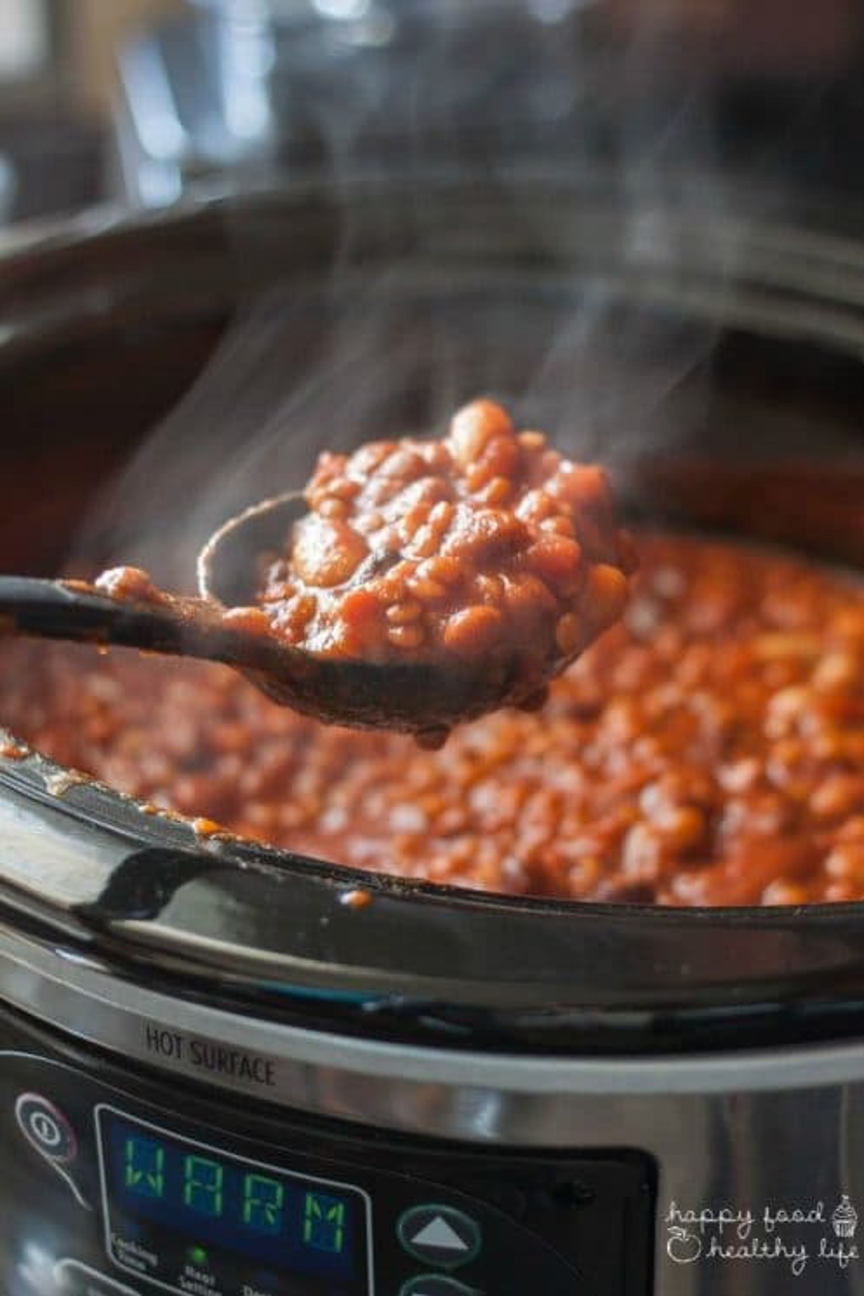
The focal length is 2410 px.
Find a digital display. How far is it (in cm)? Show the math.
Position in the image: (226, 1208)
Endpoints: (105, 1173), (365, 1249)
Size in the image = sqrt((365 - 105)^2 + (1249 - 1173)^2) = 271 px
Real size ≈ 4.9 cm
Distance from the camera = focal length * real size / size in the image = 2410 * 4.9 / 271 = 43.6 cm
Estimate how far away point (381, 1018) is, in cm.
39.5
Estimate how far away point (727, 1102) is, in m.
0.40
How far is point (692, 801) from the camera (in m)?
0.60
